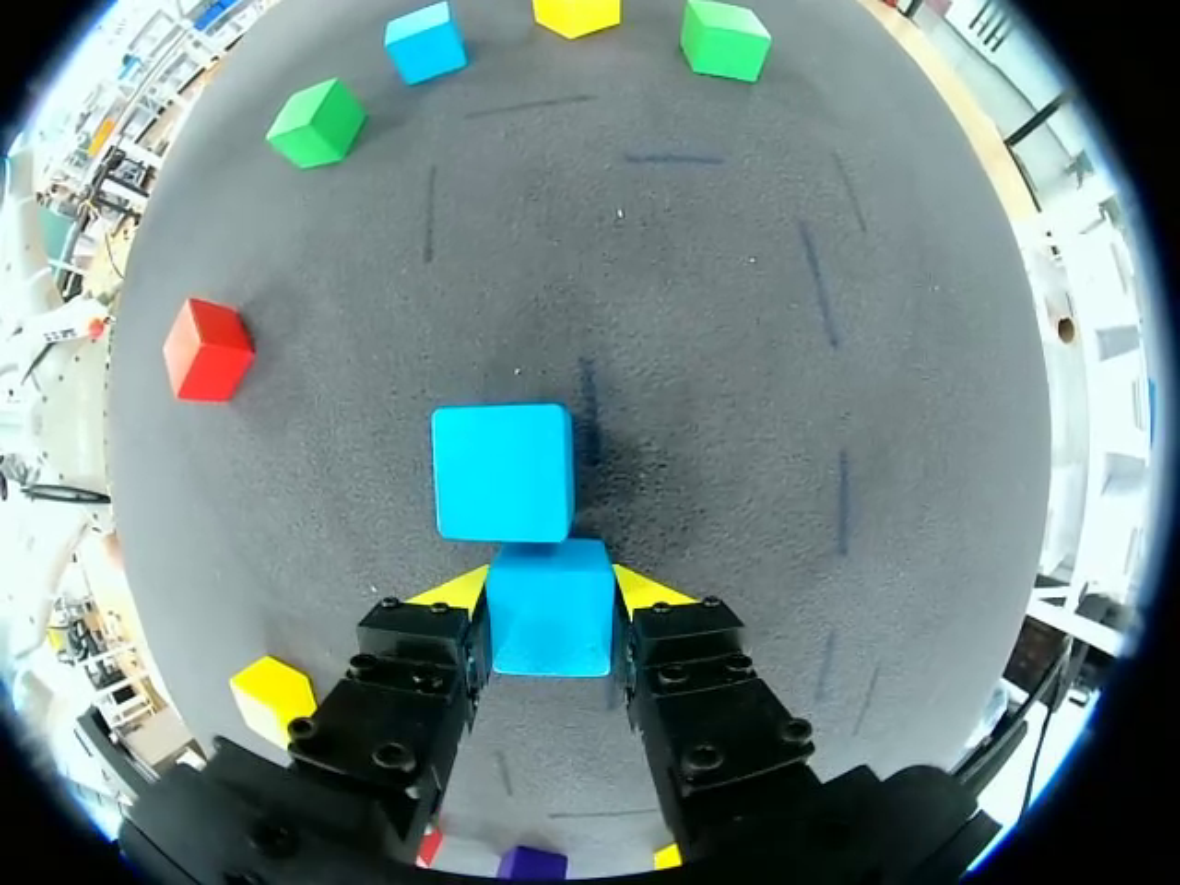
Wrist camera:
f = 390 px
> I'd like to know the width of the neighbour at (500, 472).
About 3.1 cm.
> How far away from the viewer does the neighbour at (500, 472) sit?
About 8.3 cm.
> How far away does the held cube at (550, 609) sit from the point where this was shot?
About 8.4 cm.
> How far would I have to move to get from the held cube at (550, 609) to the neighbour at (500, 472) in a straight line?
About 3.4 cm.
